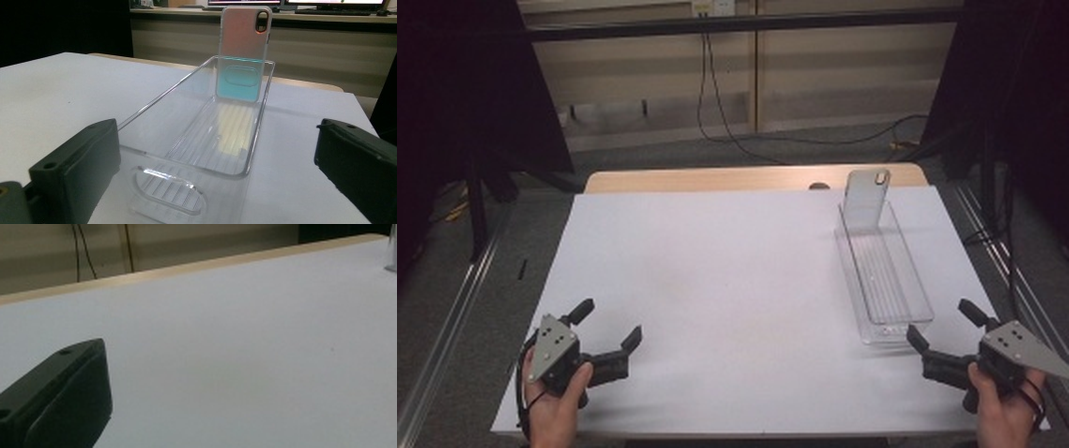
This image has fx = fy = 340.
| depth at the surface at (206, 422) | 22.8 cm. |
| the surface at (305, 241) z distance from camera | 146.1 cm. |
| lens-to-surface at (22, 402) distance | 6.7 cm. |
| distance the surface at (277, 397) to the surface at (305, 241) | 137.1 cm. |
